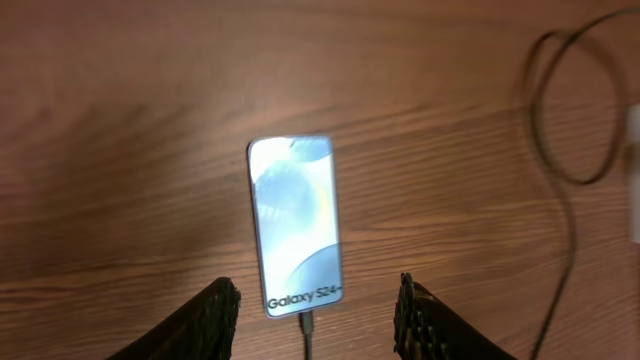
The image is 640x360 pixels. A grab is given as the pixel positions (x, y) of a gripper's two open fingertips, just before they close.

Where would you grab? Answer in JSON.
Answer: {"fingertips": [[251, 256], [344, 236]]}

